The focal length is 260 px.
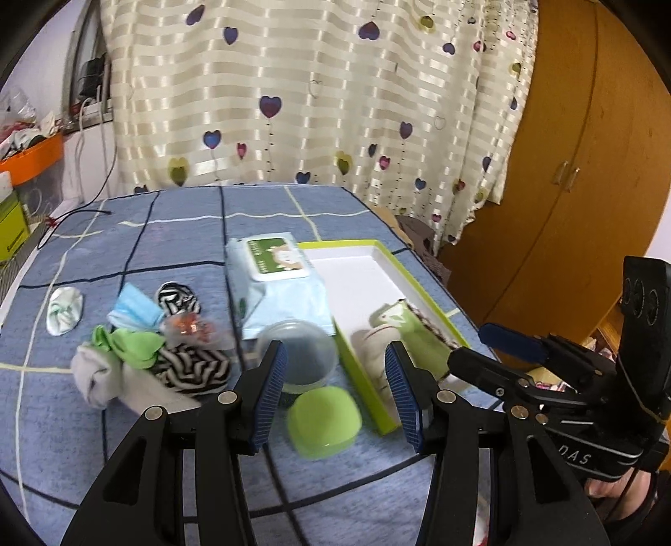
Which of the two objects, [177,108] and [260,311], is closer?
[260,311]

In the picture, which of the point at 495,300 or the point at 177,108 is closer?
the point at 177,108

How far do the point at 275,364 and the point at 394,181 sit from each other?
3.036 ft

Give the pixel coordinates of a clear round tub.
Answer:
(302, 353)

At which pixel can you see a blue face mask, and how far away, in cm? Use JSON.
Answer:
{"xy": [134, 311], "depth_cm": 22.6}

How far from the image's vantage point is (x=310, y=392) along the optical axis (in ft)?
0.613

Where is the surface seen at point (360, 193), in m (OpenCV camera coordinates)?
(0.088, -0.289, 0.813)

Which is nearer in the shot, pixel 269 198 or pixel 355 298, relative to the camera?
pixel 355 298

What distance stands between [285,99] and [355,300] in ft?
1.823

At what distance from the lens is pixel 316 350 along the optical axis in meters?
0.221

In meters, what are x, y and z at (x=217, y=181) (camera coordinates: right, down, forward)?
(-0.293, -0.253, 0.572)

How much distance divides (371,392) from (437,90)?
2.965 feet

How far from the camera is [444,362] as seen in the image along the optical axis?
264mm

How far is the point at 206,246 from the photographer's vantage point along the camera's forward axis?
0.382 metres

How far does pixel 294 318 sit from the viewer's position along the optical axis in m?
0.259

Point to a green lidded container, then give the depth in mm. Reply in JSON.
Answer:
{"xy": [325, 422], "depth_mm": 169}

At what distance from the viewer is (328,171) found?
2.475ft

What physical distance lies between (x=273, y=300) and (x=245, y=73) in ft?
1.932

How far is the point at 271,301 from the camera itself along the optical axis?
24.9cm

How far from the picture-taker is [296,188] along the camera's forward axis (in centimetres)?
63.0
